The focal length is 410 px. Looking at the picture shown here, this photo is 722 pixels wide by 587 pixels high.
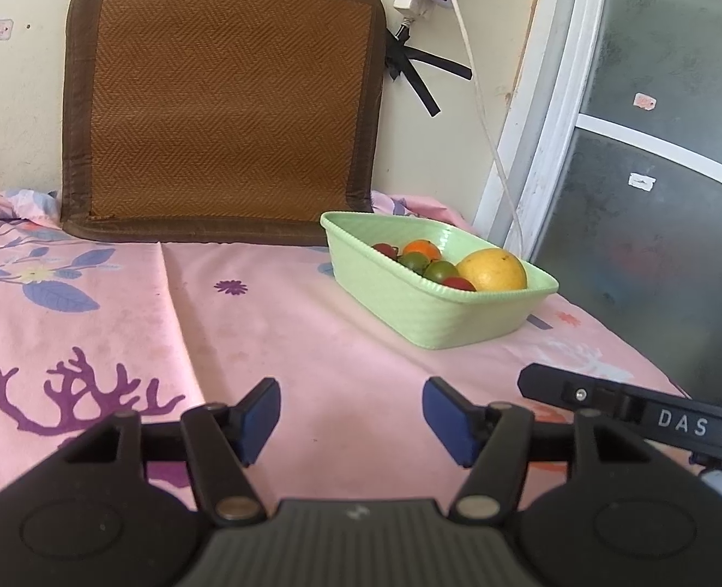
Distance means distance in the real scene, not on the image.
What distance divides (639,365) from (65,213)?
0.64m

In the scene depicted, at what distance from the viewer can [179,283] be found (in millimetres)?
282

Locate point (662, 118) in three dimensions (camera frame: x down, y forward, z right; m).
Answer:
(-0.239, 0.404, 0.414)

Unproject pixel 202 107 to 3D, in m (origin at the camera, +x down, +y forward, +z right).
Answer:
(-0.206, 0.393, -0.176)

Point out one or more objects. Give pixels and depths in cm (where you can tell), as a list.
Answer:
- pink printed sheet (292, 330): 26.3 cm
- frosted glass door (675, 162)
- woven seat mat (221, 97): 39.8 cm

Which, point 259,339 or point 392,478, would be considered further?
point 259,339

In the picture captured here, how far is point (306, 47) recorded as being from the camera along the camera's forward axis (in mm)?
412

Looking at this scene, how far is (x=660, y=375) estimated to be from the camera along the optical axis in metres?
0.34

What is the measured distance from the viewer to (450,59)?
526mm

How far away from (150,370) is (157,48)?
1.164 feet

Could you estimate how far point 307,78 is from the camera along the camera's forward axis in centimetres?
43.2

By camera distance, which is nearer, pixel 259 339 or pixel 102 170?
pixel 259 339

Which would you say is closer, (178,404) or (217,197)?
(178,404)

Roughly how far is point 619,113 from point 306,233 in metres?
0.48

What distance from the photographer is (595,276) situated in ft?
1.74

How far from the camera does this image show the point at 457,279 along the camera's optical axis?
28.5cm

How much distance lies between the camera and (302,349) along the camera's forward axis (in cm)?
24.6

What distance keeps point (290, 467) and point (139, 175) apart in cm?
37.6
